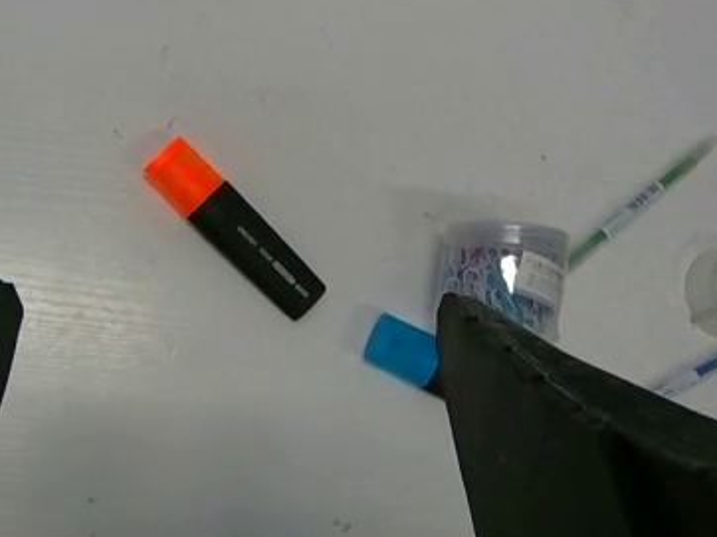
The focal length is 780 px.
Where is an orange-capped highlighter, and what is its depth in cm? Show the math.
Location: (203, 197)
Edge pixels: (160, 154), (312, 306)
Apparent span = √((312 − 160)² + (306 − 154)²) = 215 px
Physical span ≈ 10.2 cm
Distance = focal length × physical span / apparent span = 780 × 10.2 / 215 = 37.0 cm
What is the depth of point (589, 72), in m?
0.441
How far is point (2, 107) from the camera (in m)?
0.375
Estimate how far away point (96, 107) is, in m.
0.384
